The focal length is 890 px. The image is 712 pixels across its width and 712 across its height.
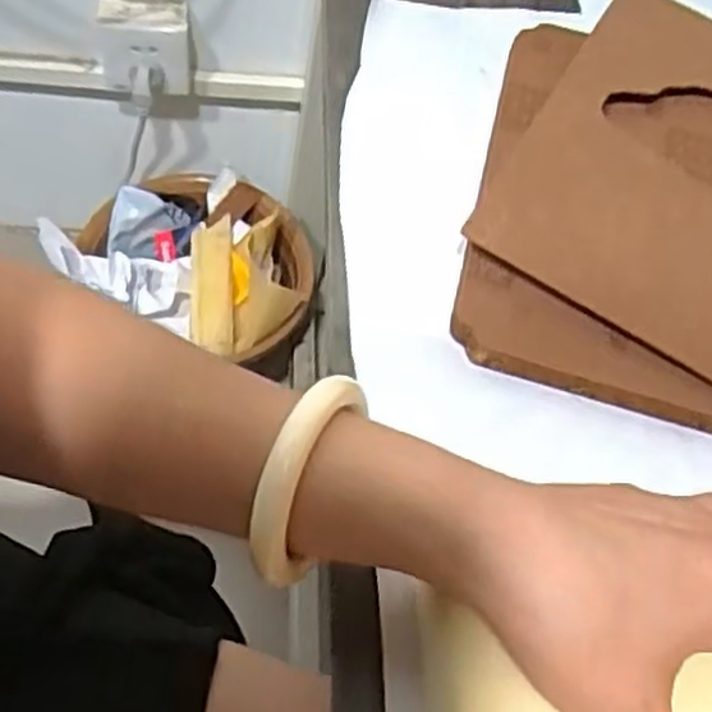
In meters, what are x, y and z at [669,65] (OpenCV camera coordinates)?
(0.173, -0.164, 0.514)

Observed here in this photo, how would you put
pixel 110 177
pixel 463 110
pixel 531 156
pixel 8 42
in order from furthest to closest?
pixel 110 177, pixel 8 42, pixel 463 110, pixel 531 156

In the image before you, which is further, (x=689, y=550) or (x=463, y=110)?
(x=463, y=110)

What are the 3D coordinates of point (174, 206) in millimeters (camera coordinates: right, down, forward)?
(-212, -174, 1006)

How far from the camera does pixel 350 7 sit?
55.9 centimetres

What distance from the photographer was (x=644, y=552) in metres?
0.310

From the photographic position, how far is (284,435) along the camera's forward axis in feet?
1.042

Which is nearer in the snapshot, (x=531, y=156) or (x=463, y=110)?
(x=531, y=156)

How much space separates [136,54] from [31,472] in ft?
1.906

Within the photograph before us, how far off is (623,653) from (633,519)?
0.175ft

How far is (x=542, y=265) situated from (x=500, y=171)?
2.14 inches

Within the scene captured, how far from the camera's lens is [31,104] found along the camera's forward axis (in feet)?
3.223

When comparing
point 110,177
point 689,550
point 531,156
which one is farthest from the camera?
point 110,177

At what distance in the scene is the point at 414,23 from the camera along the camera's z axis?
53.4cm

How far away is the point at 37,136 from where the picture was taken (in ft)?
3.311

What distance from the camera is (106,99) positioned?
3.100ft

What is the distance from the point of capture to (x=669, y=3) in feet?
1.807

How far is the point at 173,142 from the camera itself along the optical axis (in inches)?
39.25

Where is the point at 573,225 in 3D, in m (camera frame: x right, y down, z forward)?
(0.102, -0.063, 0.436)

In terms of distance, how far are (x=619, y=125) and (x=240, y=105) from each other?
55.1 centimetres

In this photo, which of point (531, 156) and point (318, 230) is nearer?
point (531, 156)

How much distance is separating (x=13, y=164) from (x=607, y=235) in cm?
81.9

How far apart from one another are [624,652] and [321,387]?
129mm
